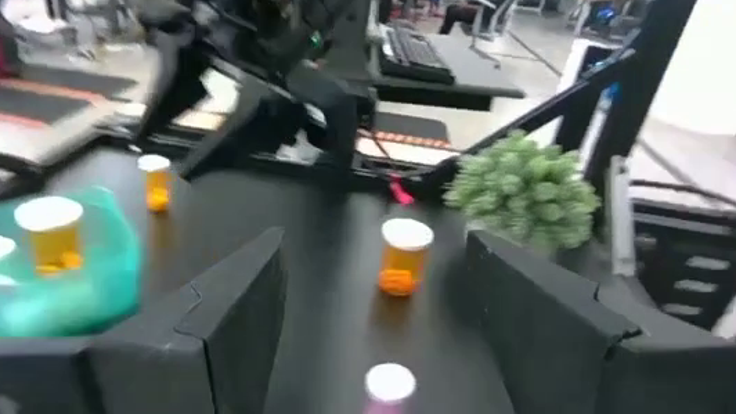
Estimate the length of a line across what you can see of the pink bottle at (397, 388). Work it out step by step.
True span ≈ 3.1 cm
Opposite edges: (365, 388), (415, 388)
Apparent span = 415 − 365 = 50 px
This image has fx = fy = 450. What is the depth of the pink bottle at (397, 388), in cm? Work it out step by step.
Depth = focal length × true span / apparent span = 450 × 3.1 / 50 = 27.9 cm
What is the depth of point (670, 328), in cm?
6.0
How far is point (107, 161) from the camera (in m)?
0.619
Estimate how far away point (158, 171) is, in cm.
51.1
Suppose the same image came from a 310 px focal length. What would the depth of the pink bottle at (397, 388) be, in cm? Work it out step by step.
Depth = focal length × true span / apparent span = 310 × 3.1 / 50 = 19.2 cm
